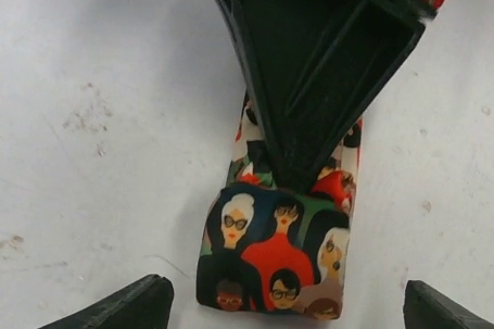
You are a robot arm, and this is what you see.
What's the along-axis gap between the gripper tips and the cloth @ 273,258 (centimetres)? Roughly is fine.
1 cm.
